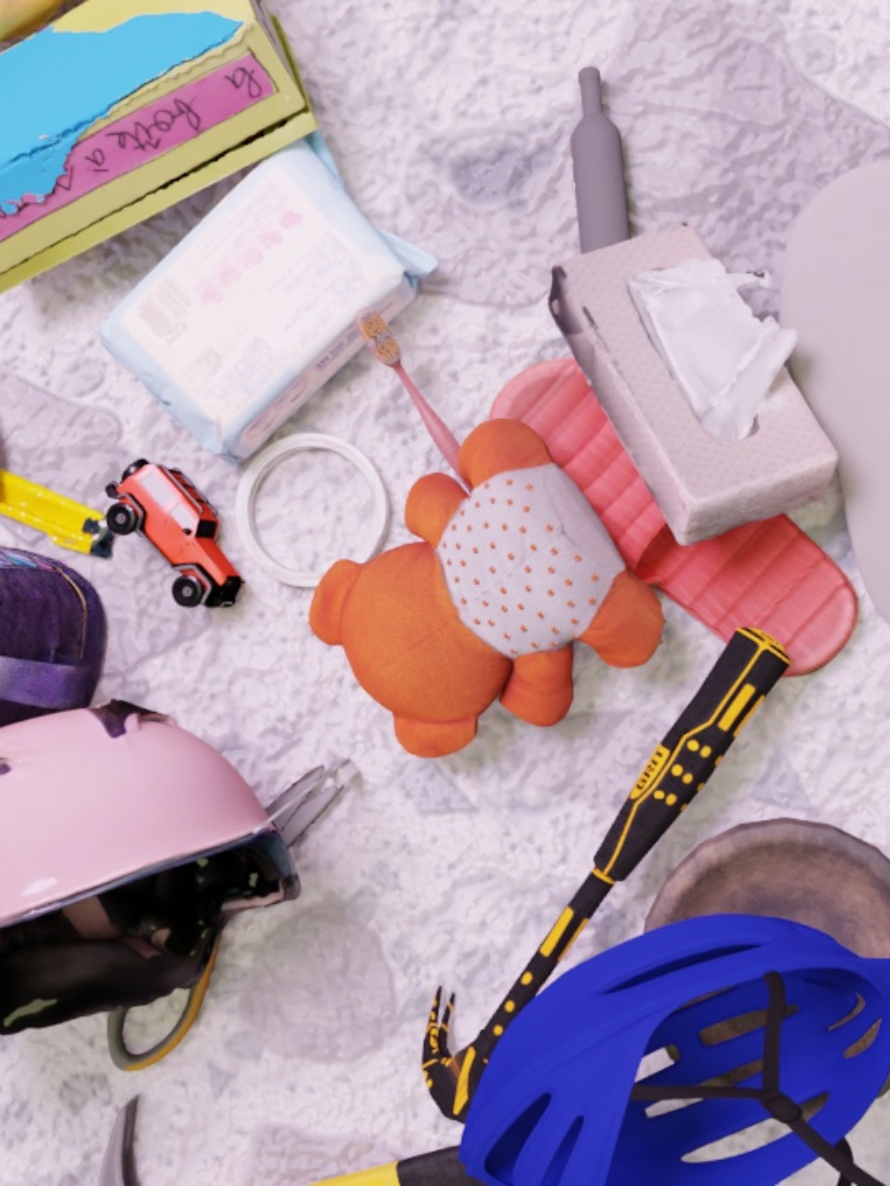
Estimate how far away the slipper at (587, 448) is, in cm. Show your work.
Opposite edges: (499, 392), (844, 647)
Actual span parallel to the image plane ≈ 24.5 cm
Span in pixels = √((844 - 499)² + (647 - 392)²) = 429 px
Focal length ≈ 1510 px
Depth = focal length × actual span / span in pixels = 1510 × 24.5 / 429 = 86.2 cm
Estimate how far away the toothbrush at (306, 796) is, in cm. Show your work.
Opposite edges: (275, 829), (352, 762)
Actual span parallel to the image plane ≈ 5.5 cm
Span in pixels = √((352 - 275)² + (829 - 762)²) = 102 px
Depth = focal length × actual span / span in pixels = 1510 × 5.5 / 102 = 81.4 cm
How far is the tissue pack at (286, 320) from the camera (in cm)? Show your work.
Opposite edges: (160, 403), (359, 209)
Actual span parallel to the image plane ≈ 16.4 cm
Span in pixels = √((359 - 160)² + (403 - 209)²) = 278 px
Depth = focal length × actual span / span in pixels = 1510 × 16.4 / 278 = 89.1 cm
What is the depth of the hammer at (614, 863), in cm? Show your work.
Opposite edges: (758, 628), (429, 1088)
Actual span parallel to the image plane ≈ 31.5 cm
Span in pixels = √((758 - 429)² + (1088 - 628)²) = 566 px
Depth = focal length × actual span / span in pixels = 1510 × 31.5 / 566 = 84.0 cm
